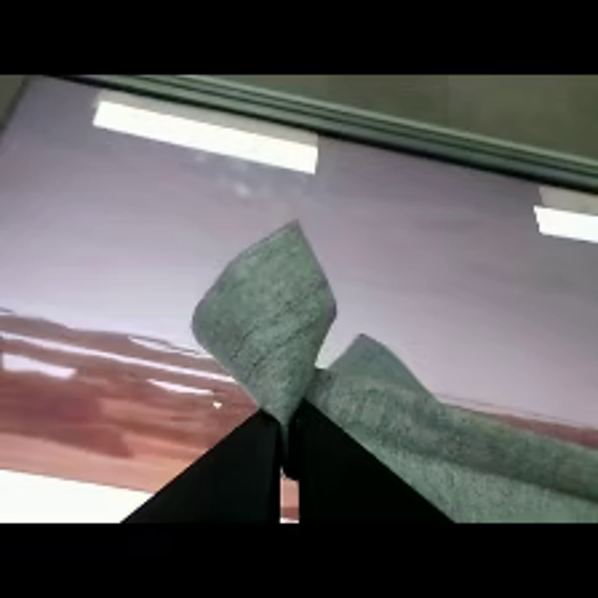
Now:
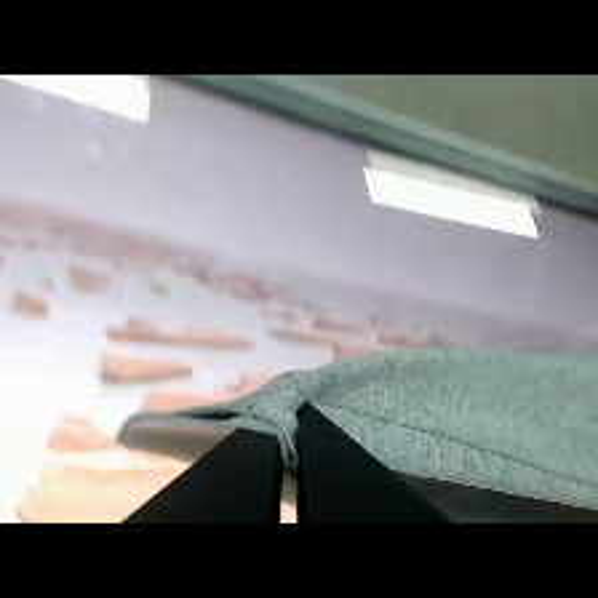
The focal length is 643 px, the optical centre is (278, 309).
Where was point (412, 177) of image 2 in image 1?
[586, 211]
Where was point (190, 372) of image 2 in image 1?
hidden
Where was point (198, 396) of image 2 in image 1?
hidden
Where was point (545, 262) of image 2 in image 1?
out of view
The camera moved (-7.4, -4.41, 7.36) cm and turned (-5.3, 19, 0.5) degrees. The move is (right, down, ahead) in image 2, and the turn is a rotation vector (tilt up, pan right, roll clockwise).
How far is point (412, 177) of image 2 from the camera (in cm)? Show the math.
Match in image 1: (586, 211)
Lens distortion: small
Without the rotation = (586, 211) rotated by (5.3, -19, -0.5) degrees = (354, 159)
Disparity in x = 354 - 412 = -58 px
Pixels from centre = 354 - 278 = 76 px
Depth = (focal length × move right - pixels from centre × move ahead) / disparity = (643 × (-7.4) - 76 × 7.36) / (-58) = (-4758.2 - 559.36) / (-58) = -5317.56 / (-58) = 91.7 cm
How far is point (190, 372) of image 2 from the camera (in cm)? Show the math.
Match in image 1: hidden, so can't triangulate
Depth by eye ≈ 65.5 cm
